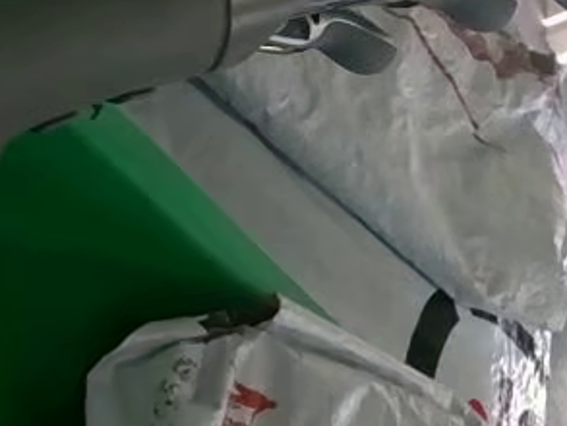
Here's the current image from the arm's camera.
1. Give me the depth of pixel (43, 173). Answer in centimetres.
23.7 centimetres
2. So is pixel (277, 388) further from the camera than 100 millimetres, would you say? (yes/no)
yes
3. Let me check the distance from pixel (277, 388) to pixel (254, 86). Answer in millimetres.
176 millimetres
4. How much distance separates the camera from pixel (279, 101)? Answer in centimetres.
38.7 centimetres
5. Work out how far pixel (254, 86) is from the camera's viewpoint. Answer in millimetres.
385 millimetres
